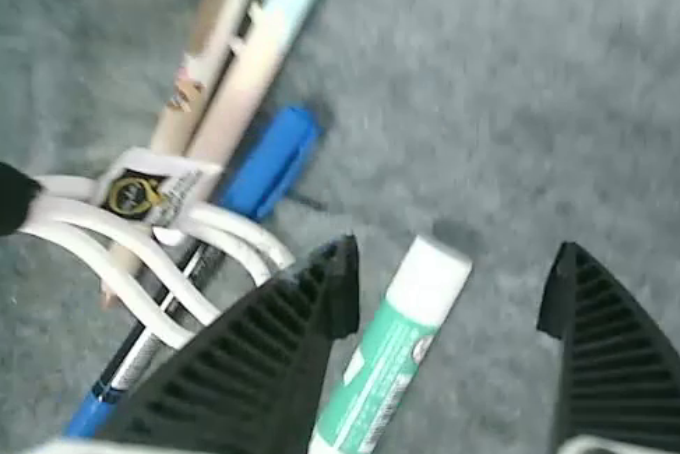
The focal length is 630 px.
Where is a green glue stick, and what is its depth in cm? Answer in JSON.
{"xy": [376, 373], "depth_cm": 19.7}
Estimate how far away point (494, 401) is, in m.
0.210
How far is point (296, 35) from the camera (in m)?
0.213
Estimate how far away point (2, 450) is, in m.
0.215
